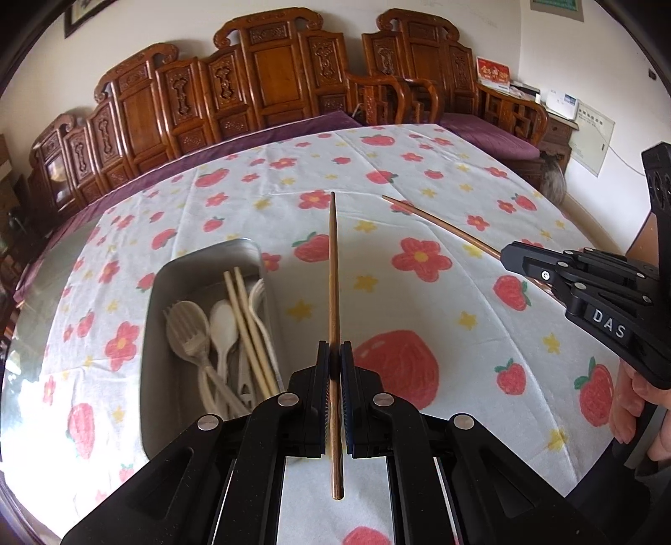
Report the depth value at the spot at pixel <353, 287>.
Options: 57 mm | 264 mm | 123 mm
264 mm
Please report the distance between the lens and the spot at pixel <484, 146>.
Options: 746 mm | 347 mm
746 mm
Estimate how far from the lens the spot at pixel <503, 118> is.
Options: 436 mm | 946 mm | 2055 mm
946 mm
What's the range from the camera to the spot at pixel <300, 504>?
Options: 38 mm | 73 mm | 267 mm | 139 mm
139 mm
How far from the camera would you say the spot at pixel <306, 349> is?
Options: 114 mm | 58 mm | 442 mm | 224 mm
224 mm
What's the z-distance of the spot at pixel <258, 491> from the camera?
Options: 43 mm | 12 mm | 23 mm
43 mm
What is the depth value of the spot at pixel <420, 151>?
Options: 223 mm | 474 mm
474 mm
